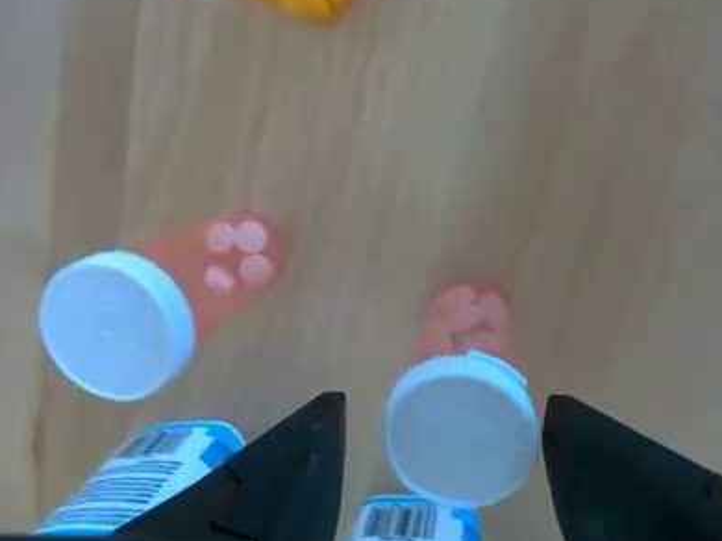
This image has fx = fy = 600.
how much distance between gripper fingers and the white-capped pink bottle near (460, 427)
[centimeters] Approx. 0.7 cm.
